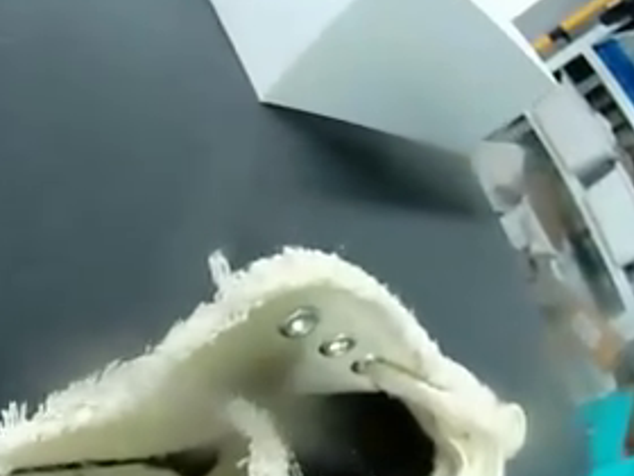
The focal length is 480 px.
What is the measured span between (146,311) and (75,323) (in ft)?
0.099

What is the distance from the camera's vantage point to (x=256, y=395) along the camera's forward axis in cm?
11.6

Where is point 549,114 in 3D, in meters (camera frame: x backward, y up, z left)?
(-2.010, 0.618, -1.069)

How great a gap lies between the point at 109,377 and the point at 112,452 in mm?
45

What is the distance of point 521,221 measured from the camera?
7.134 ft

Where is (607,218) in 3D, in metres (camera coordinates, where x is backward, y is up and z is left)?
(-1.802, 0.142, -1.248)

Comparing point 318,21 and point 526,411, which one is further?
point 526,411

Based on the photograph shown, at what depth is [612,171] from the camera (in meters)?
1.752

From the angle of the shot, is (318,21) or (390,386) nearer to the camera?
(390,386)

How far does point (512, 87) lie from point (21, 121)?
393 millimetres

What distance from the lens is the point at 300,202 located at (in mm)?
282

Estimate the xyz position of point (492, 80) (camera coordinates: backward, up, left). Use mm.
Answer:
(-389, 144, -153)

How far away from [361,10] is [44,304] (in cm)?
23.3

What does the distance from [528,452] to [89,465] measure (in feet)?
1.056

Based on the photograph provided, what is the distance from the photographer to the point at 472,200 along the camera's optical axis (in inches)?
18.61

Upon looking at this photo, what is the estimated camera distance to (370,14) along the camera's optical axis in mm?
273

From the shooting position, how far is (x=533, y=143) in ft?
7.335

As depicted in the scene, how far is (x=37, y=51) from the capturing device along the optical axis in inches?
8.40

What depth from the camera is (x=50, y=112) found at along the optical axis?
0.657 feet

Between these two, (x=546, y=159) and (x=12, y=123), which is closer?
(x=12, y=123)

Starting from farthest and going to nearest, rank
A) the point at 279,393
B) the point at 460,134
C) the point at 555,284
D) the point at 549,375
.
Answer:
the point at 555,284 → the point at 460,134 → the point at 549,375 → the point at 279,393

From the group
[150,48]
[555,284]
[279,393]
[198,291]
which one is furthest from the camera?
[555,284]

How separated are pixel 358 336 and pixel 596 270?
2.310m
